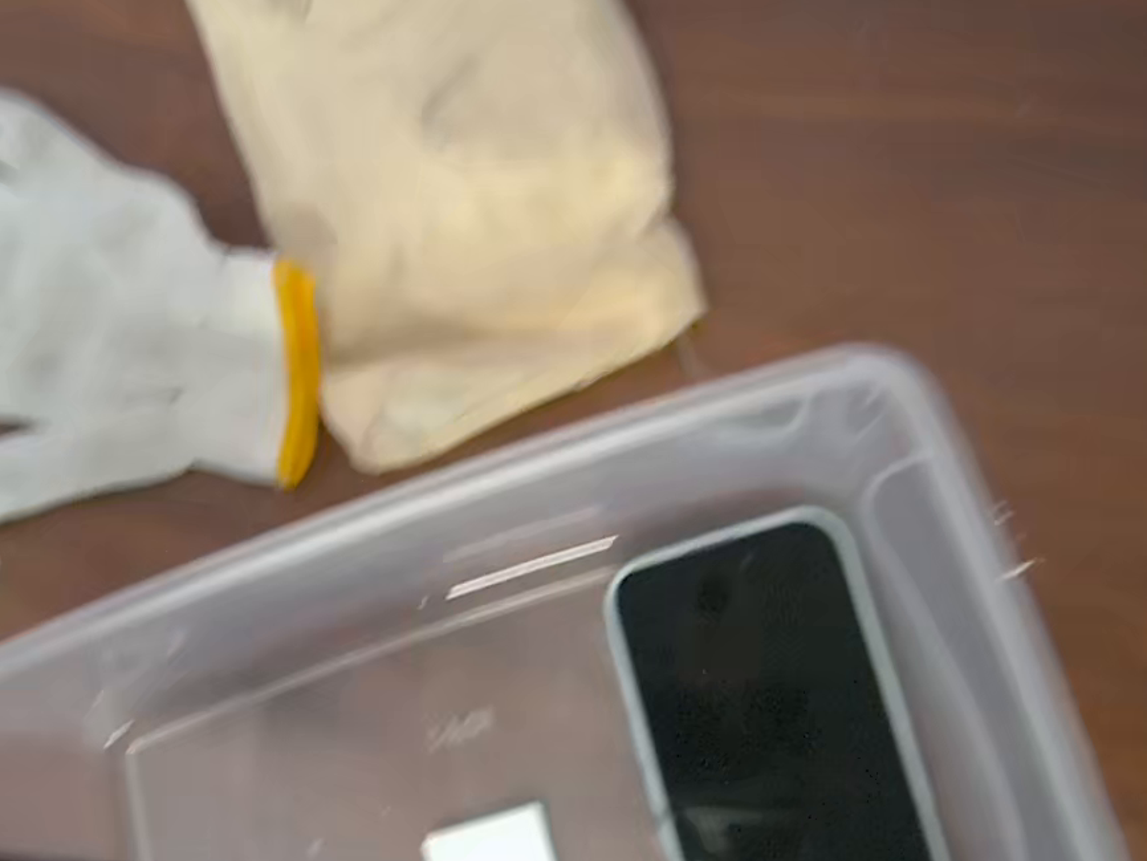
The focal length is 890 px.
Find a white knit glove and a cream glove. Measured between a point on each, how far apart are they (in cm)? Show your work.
White knit glove: at (57, 311), depth ≈ 33.5 cm
Cream glove: at (432, 92), depth ≈ 29.6 cm
Gap in the image plane ≈ 15.5 cm
Depth gap = 33.5 - 29.6 = 3.9 cm
Distance = sqrt(gap in the image plane^2 + depth gap^2) = sqrt(15.5^2 + 3.9^2) = 16.0 cm
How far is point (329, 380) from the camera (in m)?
0.300
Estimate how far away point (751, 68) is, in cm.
29.4
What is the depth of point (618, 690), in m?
0.281
